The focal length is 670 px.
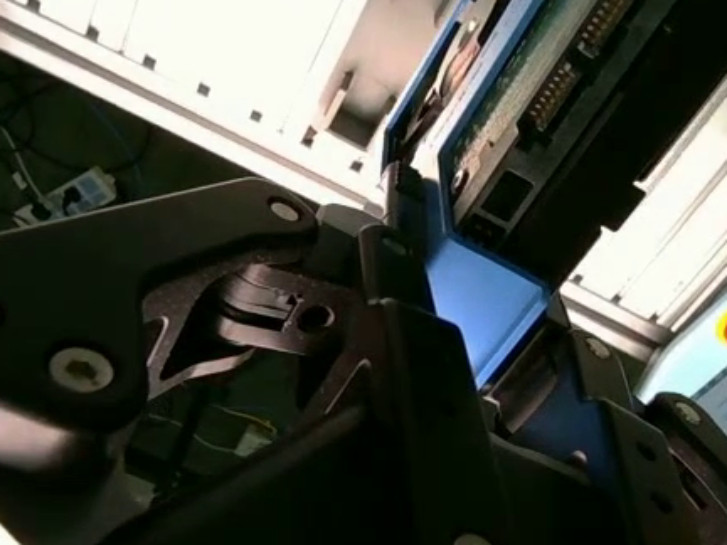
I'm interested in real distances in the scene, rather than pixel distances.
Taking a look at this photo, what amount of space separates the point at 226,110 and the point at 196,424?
130.8 centimetres

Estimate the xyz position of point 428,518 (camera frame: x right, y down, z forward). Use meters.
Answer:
(0.007, 0.025, 0.068)

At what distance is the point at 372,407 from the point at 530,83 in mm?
76

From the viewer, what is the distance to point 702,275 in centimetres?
51.9

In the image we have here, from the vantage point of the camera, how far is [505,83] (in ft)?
0.484

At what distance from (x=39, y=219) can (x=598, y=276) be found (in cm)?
128.5

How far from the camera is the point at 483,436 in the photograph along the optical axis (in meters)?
0.082

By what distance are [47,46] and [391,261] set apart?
44.8cm

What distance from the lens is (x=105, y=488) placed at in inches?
2.81

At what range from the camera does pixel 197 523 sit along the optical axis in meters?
0.065

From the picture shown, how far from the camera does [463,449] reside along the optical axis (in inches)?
3.09

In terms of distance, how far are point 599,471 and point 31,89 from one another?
1.474m

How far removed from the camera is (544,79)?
4.86 inches

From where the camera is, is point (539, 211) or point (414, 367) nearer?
point (414, 367)

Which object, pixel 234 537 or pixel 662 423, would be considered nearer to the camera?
pixel 234 537

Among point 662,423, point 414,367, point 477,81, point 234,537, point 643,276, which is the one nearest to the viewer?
point 234,537

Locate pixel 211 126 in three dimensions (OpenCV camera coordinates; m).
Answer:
(-0.109, -0.105, 0.489)

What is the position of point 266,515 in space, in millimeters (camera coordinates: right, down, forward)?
(-10, 25, 68)

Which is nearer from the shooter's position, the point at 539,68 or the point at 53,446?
the point at 53,446

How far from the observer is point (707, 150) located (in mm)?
468

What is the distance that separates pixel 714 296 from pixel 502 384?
467mm

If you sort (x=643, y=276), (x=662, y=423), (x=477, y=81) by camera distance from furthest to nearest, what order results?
(x=643, y=276), (x=477, y=81), (x=662, y=423)

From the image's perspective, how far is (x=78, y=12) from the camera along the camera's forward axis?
455 mm
